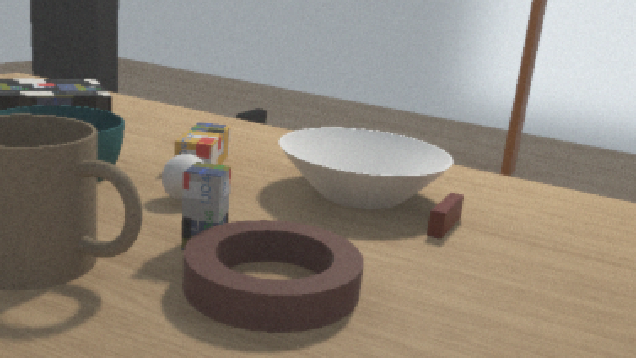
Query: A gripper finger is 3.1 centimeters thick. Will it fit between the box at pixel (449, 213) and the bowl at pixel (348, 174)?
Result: No.
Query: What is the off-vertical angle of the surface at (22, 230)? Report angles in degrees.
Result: Roughly 0 deg.
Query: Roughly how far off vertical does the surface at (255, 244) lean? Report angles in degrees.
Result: Roughly 0 deg.
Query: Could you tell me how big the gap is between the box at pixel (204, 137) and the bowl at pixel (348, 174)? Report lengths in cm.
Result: Roughly 6.5 centimeters.
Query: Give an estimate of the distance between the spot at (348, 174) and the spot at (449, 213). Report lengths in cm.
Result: Roughly 9.0 centimeters.
